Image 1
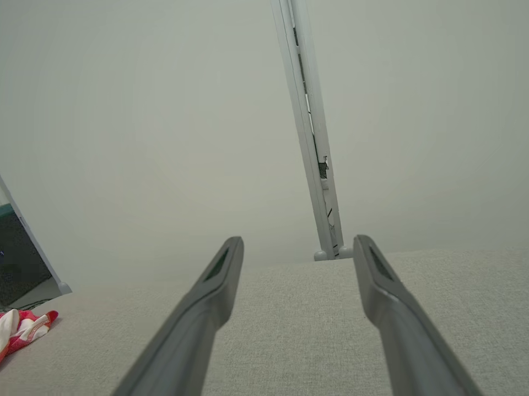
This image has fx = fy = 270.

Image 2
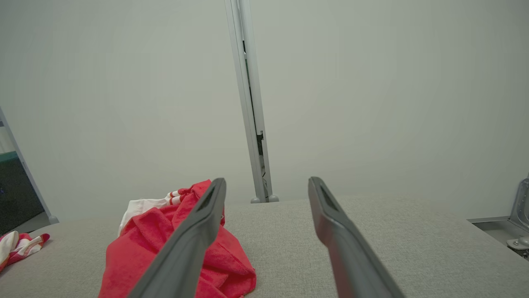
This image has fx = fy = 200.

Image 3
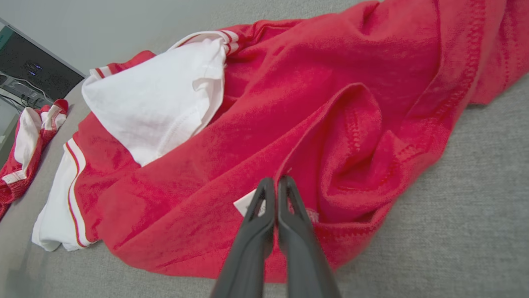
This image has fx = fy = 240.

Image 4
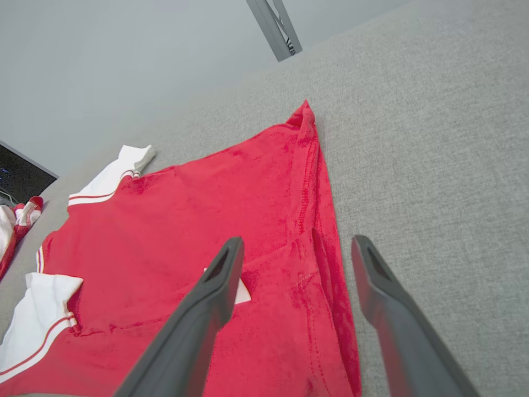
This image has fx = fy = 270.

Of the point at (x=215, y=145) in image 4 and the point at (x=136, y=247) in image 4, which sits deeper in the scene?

point at (x=215, y=145) in image 4

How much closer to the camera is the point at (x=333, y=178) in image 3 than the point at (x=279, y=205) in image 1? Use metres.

0.618

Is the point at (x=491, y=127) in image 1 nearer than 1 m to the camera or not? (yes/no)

yes

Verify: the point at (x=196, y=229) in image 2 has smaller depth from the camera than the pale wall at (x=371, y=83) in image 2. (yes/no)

yes

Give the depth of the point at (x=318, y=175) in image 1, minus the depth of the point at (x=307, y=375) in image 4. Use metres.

0.547

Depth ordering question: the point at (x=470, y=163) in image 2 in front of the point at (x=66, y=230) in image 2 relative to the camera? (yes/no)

no

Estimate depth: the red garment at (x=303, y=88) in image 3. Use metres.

0.124

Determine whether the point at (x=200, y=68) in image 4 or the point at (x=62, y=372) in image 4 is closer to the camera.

point at (x=62, y=372) in image 4

